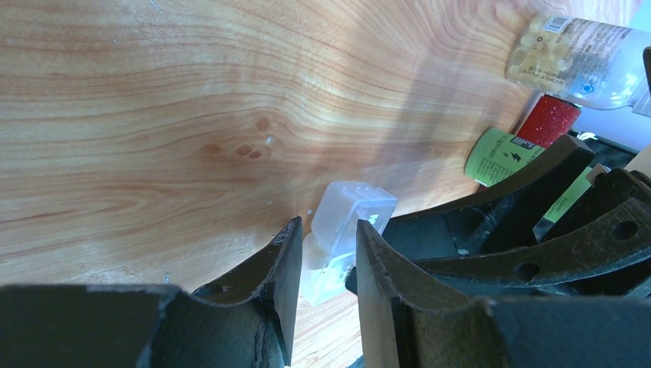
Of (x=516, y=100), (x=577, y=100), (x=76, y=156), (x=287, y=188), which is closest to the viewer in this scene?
(x=76, y=156)

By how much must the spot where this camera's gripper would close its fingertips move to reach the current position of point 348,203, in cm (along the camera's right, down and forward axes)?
(0.9, -1.0, -0.7)

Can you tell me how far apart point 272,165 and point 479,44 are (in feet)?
0.498

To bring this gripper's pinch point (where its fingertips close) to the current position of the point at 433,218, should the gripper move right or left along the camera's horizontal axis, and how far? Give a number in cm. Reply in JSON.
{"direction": "right", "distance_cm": 5.7}

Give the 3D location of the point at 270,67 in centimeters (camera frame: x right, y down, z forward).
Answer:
(-1.9, -3.7, 10.2)

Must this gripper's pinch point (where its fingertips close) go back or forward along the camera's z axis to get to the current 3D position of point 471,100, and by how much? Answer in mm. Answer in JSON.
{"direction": "forward", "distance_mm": 81}

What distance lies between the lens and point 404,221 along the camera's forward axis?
0.606ft

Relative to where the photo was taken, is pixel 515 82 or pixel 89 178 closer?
pixel 89 178

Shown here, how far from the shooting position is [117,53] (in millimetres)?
72

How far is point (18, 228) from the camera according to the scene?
0.076 m

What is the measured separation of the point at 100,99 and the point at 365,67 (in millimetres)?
93

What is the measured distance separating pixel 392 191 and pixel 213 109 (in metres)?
0.142

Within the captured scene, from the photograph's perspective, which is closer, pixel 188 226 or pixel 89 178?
pixel 89 178

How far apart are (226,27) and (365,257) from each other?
0.250ft

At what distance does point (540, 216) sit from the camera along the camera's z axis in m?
0.168

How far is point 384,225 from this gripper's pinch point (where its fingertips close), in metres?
0.035

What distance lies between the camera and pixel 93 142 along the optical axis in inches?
3.07

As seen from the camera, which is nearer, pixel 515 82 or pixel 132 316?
pixel 132 316

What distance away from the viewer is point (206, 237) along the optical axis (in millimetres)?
119

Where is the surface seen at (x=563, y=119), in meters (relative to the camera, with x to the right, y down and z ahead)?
(0.230, -0.067, 0.325)

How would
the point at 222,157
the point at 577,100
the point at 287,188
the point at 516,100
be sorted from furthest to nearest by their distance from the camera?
the point at 516,100
the point at 577,100
the point at 287,188
the point at 222,157

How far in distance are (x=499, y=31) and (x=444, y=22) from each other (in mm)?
72

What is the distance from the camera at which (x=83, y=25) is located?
0.217 feet

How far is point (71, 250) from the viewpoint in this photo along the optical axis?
8.7 cm

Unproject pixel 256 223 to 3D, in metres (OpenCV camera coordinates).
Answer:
(-0.031, 0.015, 0.135)

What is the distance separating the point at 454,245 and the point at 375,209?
0.063 m

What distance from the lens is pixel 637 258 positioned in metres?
0.101
